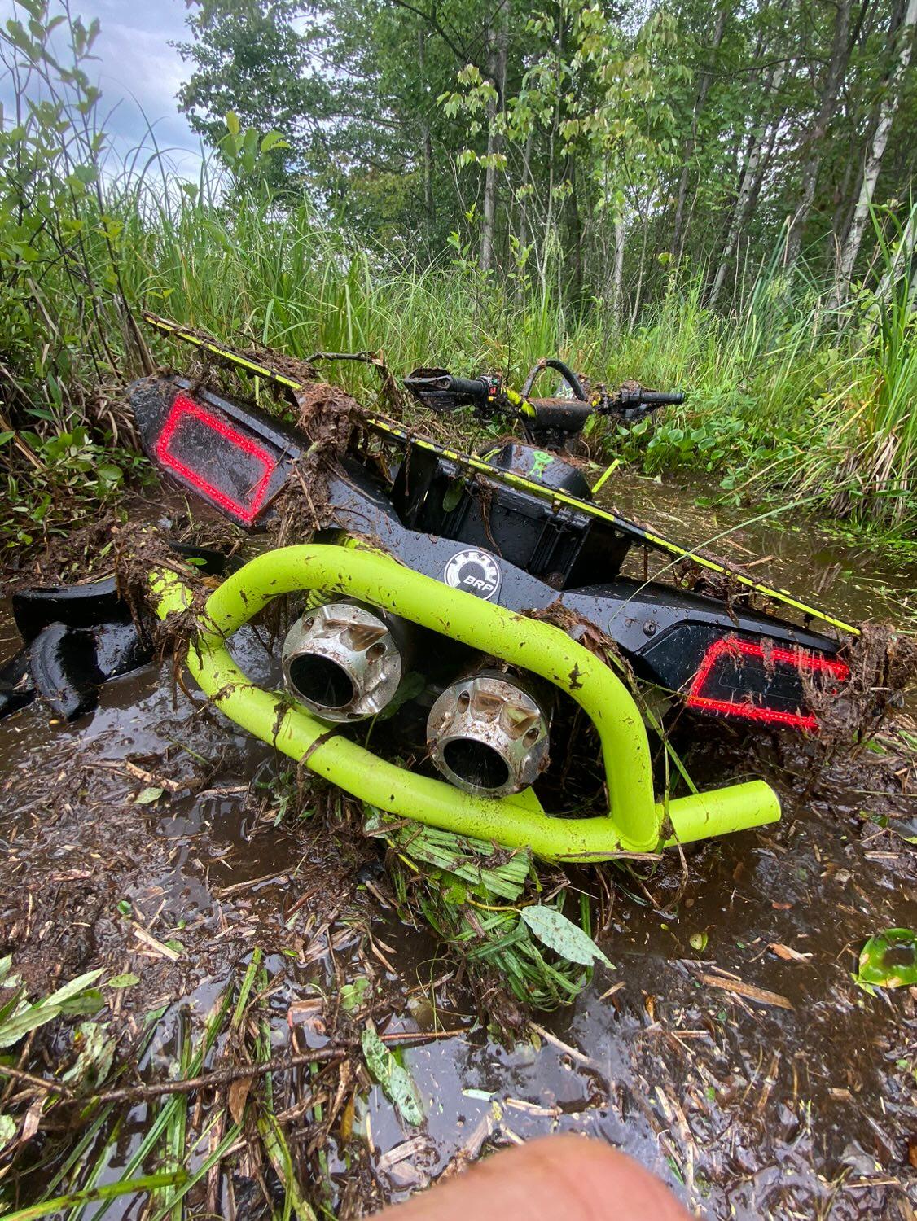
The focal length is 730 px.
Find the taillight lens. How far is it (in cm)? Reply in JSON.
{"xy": [760, 681], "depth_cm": 87.1}
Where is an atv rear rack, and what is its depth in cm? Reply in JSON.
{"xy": [503, 476], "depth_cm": 92.2}
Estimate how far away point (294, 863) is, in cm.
94.5
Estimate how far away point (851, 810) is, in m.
1.126
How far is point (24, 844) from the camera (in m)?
0.936
